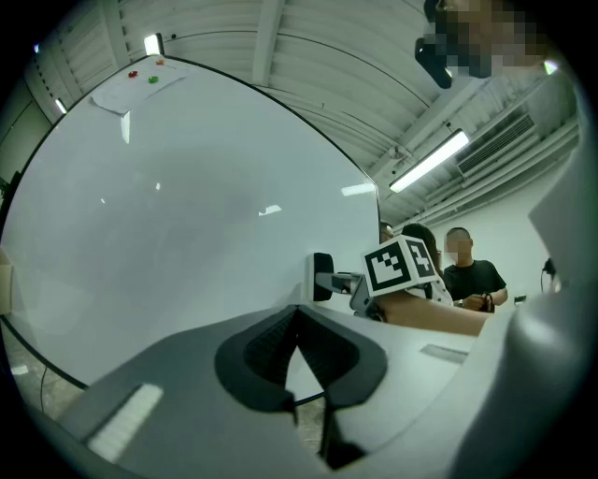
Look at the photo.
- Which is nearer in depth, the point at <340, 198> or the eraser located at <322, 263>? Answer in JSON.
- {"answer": "eraser located at <322, 263>"}
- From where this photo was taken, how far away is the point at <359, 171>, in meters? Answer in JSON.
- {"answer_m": 0.551}
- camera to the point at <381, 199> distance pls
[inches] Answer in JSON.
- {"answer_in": 86.9}
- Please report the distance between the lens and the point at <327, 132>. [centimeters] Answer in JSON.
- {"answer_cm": 140.3}
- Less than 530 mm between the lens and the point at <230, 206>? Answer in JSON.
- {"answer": true}
